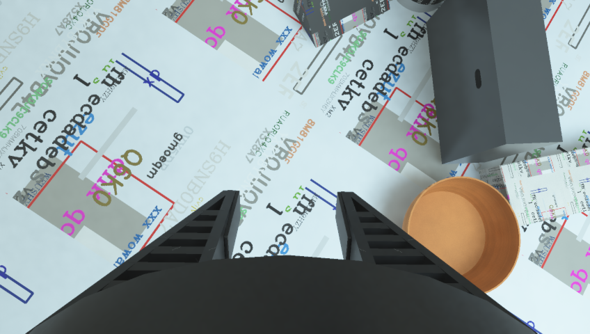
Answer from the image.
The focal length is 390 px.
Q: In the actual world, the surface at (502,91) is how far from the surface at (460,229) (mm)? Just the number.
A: 143
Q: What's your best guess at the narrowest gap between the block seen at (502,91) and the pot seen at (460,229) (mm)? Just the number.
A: 18
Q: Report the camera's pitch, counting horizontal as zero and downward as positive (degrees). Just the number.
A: 80
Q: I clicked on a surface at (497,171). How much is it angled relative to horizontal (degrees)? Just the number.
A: 89
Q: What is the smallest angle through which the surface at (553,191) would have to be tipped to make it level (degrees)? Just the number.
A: 0
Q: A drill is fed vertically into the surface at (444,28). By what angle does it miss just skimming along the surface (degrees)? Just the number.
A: 0
